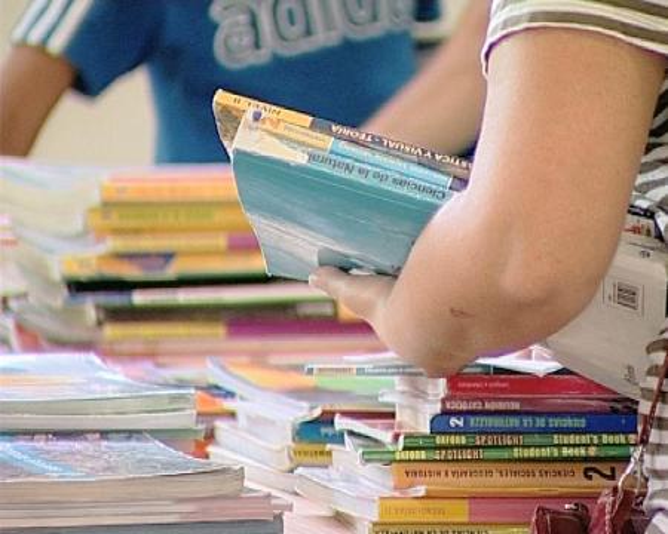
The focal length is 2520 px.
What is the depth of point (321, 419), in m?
2.644
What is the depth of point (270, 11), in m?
4.112
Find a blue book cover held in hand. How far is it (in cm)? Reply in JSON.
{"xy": [327, 193], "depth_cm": 213.2}
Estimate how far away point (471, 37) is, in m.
3.943
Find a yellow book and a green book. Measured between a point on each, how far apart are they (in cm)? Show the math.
Yellow book: pixel (162, 266), depth: about 329.3 cm
Green book: pixel (496, 454), depth: about 241.4 cm
Gap across the image: about 42.1 cm
Depth gap = 329.3 - 241.4 = 87.9 cm
Distance = sqrt(gap across the image^2 + depth gap^2) = sqrt(42.1^2 + 87.9^2) = 97.5 cm
